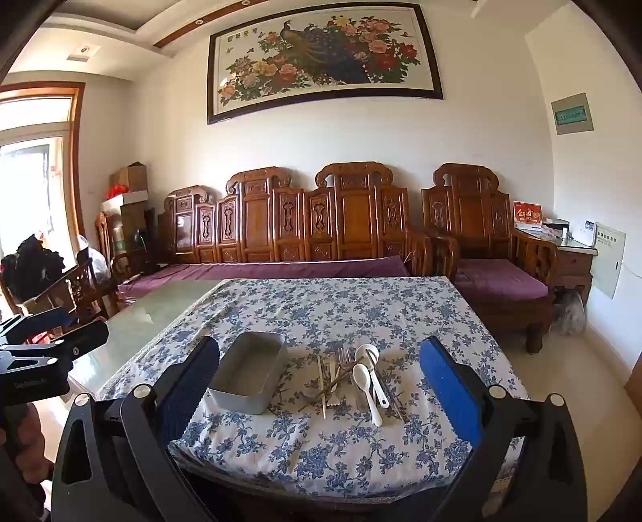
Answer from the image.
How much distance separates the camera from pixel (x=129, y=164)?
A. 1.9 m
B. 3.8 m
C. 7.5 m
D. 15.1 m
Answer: A. 1.9 m
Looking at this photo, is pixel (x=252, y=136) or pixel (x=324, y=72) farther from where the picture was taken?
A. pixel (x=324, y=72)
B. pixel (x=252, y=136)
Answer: B. pixel (x=252, y=136)
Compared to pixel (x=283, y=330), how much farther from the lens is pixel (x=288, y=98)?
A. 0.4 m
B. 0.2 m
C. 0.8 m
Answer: C. 0.8 m
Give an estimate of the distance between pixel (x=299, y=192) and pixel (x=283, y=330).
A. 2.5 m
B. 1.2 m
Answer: B. 1.2 m
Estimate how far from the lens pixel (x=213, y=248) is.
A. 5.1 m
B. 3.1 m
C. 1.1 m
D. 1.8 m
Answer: D. 1.8 m
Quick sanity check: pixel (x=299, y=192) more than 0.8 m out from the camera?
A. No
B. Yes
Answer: B. Yes
